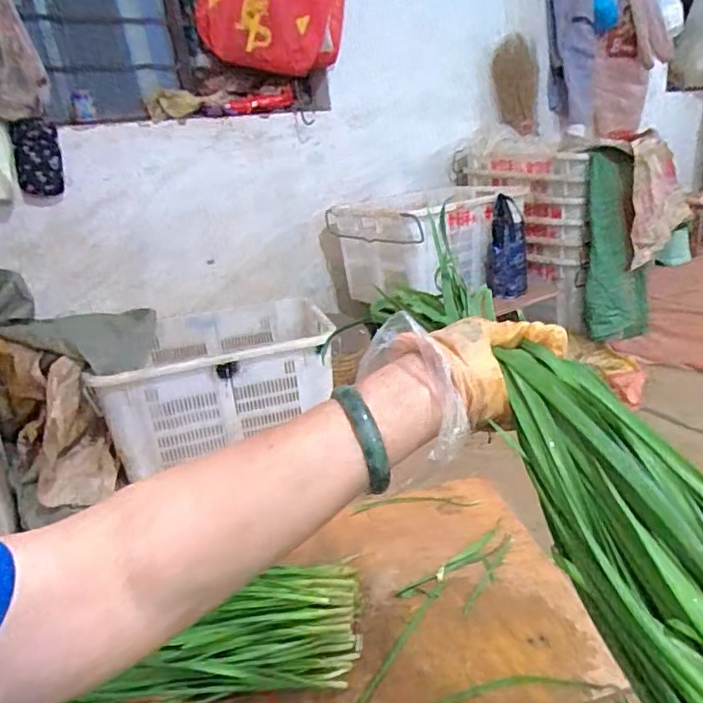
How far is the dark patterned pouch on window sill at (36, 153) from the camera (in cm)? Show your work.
Opposite edges: (30, 118), (45, 198)
True span ≈ 21.5 cm
Span in the image = √((45 − 30)² + (198 − 118)²) = 81 px
Focal length ≈ 570 px
Depth = focal length × true span / span in the image = 570 × 21.5 / 81 = 151.3 cm
